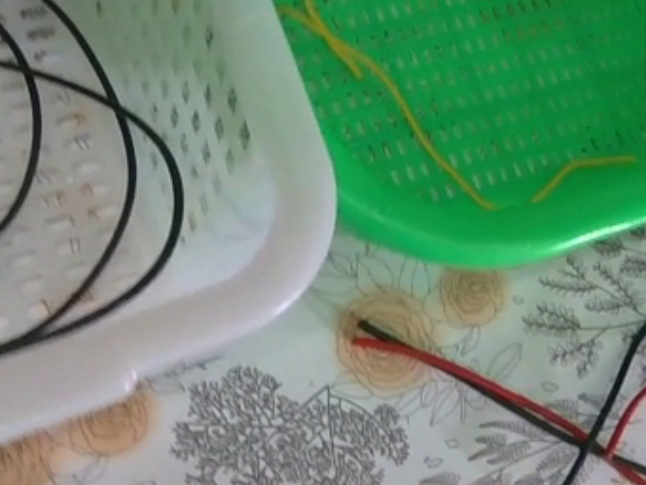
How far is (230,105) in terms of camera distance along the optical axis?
0.672ft

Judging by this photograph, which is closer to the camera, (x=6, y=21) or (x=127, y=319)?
(x=127, y=319)

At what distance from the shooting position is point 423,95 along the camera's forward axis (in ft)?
1.045

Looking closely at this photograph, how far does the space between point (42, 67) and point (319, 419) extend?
169 millimetres

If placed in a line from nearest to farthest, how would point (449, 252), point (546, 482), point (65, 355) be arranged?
point (65, 355) → point (449, 252) → point (546, 482)

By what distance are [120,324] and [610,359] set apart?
0.213 m

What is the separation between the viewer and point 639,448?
0.941 feet

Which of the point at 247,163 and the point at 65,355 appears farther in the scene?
the point at 247,163

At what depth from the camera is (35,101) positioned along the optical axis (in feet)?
0.905

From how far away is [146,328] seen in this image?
164mm

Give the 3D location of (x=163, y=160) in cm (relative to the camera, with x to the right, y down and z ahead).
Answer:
(-5.5, -2.8, 26.2)

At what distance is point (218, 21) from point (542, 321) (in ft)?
0.578

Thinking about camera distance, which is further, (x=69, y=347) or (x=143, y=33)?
(x=143, y=33)

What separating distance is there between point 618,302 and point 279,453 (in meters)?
0.156

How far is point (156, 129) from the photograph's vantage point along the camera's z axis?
0.846 ft

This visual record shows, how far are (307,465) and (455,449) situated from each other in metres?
0.057

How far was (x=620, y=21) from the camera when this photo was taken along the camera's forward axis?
351 mm

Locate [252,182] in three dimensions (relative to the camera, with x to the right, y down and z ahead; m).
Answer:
(-0.018, -0.015, 0.196)

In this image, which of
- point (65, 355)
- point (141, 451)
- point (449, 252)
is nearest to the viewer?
point (65, 355)

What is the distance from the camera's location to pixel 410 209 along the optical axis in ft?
0.642

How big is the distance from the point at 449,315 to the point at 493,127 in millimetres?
85

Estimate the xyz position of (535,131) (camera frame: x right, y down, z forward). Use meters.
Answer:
(0.091, -0.047, 0.324)

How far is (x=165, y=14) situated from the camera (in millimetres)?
232
